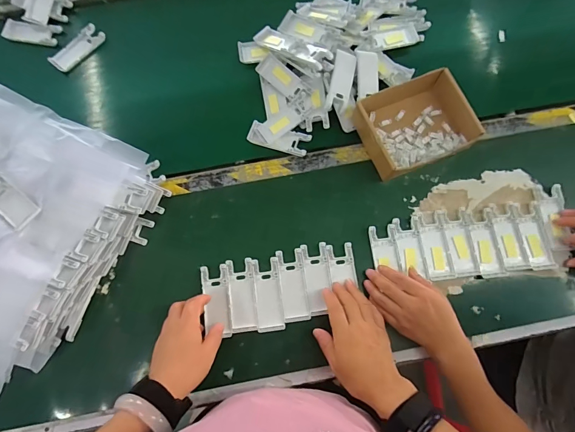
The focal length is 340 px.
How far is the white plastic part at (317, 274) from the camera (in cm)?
51.6
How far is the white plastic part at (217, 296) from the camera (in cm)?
51.6
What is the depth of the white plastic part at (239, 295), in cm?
51.3
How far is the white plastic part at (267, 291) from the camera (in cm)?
51.2
